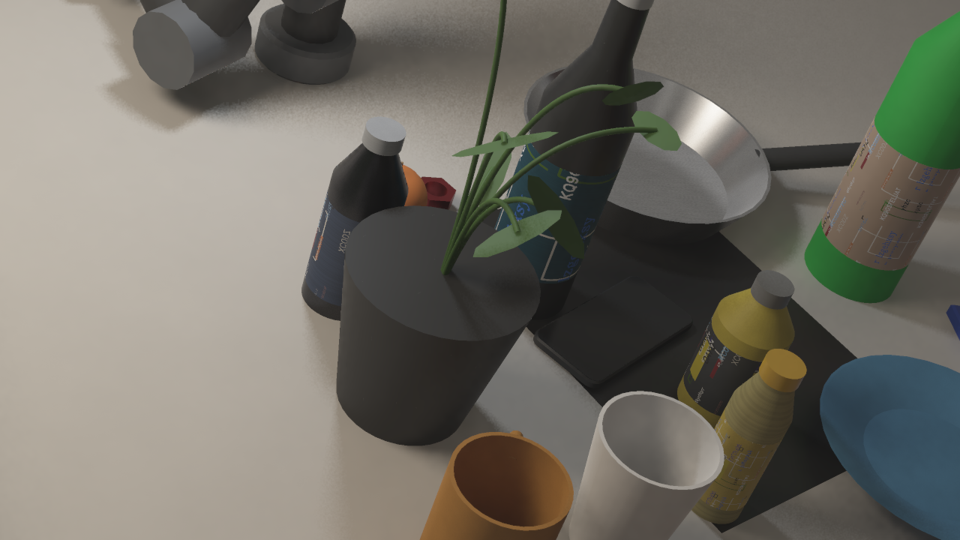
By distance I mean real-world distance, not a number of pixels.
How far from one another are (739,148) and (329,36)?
1.326 ft

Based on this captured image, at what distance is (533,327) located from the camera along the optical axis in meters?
1.294

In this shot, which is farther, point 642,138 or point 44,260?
point 642,138

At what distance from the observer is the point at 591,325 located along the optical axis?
1302 mm

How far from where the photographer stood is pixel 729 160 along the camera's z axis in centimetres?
153.3

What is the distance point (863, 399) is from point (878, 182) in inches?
7.55

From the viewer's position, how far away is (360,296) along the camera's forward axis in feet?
3.528

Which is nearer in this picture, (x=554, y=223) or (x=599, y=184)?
(x=554, y=223)

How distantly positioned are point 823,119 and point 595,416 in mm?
591

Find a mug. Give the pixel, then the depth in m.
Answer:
(500, 491), 1.062 m

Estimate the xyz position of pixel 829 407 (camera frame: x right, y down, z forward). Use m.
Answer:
(0.282, 0.111, 1.287)

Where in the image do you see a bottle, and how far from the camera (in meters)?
(351, 204), 1.168 meters

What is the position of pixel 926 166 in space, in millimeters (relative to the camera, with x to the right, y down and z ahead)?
(377, -87, 1351)

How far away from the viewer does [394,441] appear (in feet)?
3.775

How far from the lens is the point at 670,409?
3.635 feet

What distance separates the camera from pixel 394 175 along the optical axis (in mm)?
1168

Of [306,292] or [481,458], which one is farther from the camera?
[306,292]

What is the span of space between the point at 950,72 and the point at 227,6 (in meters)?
0.599

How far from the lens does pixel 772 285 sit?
120.1cm
